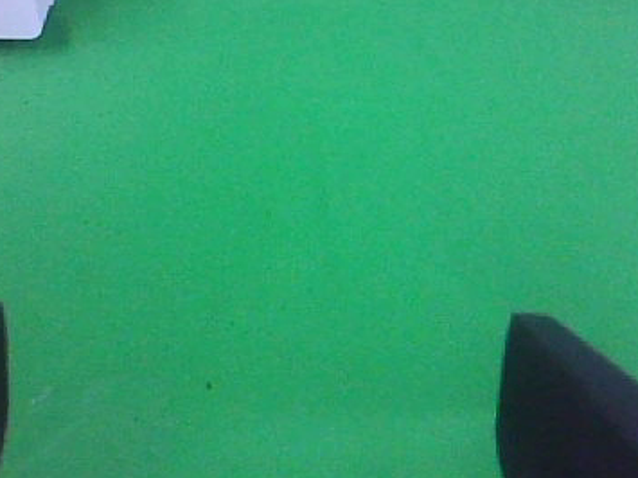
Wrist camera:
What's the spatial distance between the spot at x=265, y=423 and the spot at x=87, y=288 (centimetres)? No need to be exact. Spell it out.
eleven centimetres
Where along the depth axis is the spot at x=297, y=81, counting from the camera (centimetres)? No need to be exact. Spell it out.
fifty-one centimetres
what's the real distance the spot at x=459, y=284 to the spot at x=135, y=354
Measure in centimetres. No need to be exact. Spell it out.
fifteen centimetres
